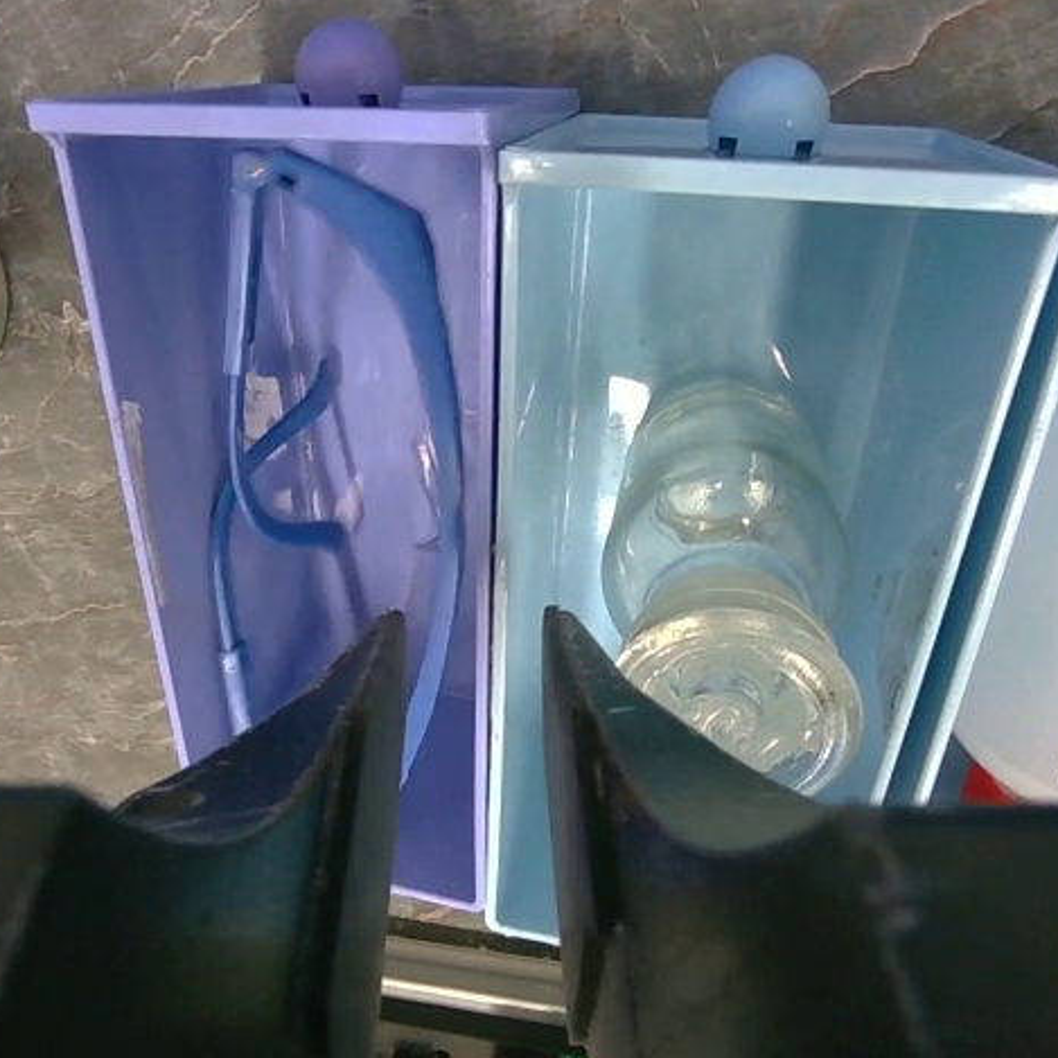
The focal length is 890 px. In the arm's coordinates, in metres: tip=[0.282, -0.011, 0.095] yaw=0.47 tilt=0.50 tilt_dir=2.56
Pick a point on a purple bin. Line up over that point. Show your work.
Purple bin: pixel (113, 382)
Where the gripper would land: (490, 598)
Offset right in the image ≈ -0.071 m
Offset up in the image ≈ 0.034 m
Image right, in the arm's axes = (cos(yaw), sin(yaw)) = (cos(0.47), sin(0.47)) = (0.892, 0.453)
Image up, in the arm's axes = (-sin(yaw), cos(yaw)) = (-0.453, 0.892)
Move = offset right × image right + offset up × image up = -0.071 × (0.892, 0.453) + 0.034 × (-0.453, 0.892) = (-0.079, -0.002) m
Goal = tip + move = (0.282, -0.011) + (-0.079, -0.002) = (0.203, -0.013) m
Length of the move = √((-0.079)² + (-0.002)²) = 0.079 m
Lined up before the move (within 0.02 m)? 0.079 ≥ 0.02, so no
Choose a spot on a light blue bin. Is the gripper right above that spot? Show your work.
Light blue bin: pixel (950, 404)
Where the gripper would land: (490, 598)
Offset right in the image ≈ 0.070 m
Offset up in the image ≈ 0.037 m
Image right, in the arm's axes = (cos(yaw), sin(yaw)) = (cos(0.47), sin(0.47)) = (0.892, 0.453)
Image up, in the arm's axes = (-sin(yaw), cos(yaw)) = (-0.453, 0.892)
Move = offset right × image right + offset up × image up = 0.070 × (0.892, 0.453) + 0.037 × (-0.453, 0.892) = (0.046, 0.065) m
Goal = tip + move = (0.282, -0.011) + (0.046, 0.065) = (0.328, 0.054) m
Length of the move = √(0.046² + 0.065²) = 0.080 m
Lined up (within 0.02 m)? 0.080 ≥ 0.02, so no
